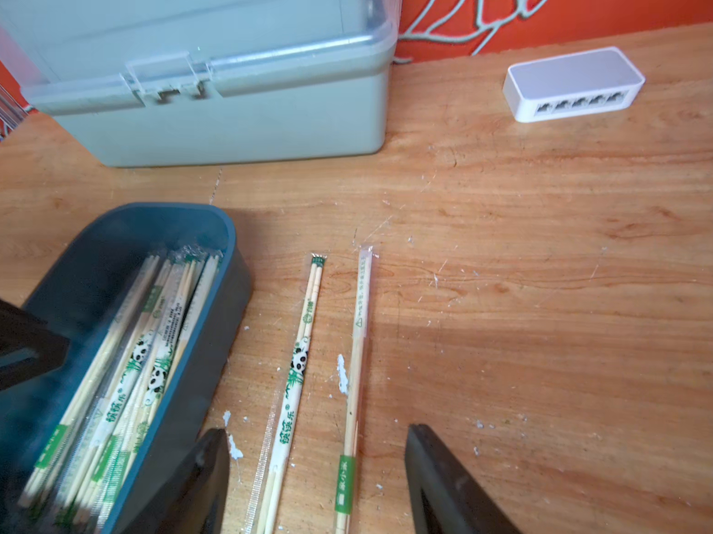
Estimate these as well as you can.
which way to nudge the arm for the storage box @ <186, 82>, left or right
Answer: Left
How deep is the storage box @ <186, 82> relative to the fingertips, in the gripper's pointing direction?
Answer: 275 millimeters
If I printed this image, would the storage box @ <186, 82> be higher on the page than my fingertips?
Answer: Yes
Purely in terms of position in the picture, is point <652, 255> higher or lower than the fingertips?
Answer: Higher
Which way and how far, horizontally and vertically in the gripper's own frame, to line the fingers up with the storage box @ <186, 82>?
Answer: Left 128 millimeters and up 104 millimeters
